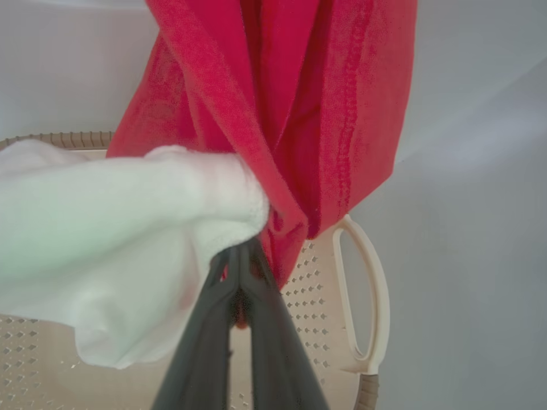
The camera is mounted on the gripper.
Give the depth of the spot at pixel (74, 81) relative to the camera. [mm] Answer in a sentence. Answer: In this image, the depth of the spot at pixel (74, 81) is roughly 166 millimetres.
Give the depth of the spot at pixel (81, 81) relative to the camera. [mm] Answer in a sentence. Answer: In this image, the depth of the spot at pixel (81, 81) is roughly 167 millimetres.
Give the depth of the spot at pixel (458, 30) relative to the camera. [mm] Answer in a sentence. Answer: In this image, the depth of the spot at pixel (458, 30) is roughly 181 millimetres.
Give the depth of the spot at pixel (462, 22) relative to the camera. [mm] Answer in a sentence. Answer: In this image, the depth of the spot at pixel (462, 22) is roughly 176 millimetres.
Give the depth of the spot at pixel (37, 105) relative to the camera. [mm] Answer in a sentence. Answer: In this image, the depth of the spot at pixel (37, 105) is roughly 177 millimetres.
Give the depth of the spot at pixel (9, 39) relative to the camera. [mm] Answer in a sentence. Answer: In this image, the depth of the spot at pixel (9, 39) is roughly 133 millimetres.
